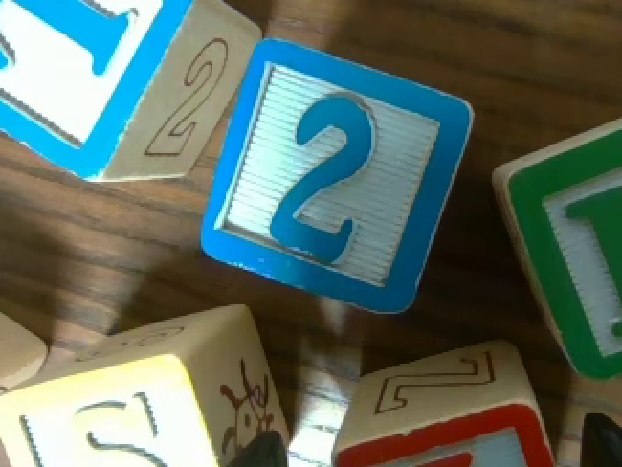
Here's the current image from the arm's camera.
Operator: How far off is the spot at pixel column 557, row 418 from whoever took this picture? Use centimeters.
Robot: 10.8
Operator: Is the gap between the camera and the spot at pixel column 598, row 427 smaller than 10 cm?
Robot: Yep
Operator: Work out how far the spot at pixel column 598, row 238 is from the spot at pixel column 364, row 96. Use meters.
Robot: 0.035
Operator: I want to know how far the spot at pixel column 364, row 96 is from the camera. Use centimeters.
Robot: 7.9
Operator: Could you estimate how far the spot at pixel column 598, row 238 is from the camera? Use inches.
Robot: 2.9
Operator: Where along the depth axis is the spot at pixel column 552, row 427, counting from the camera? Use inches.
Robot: 4.3
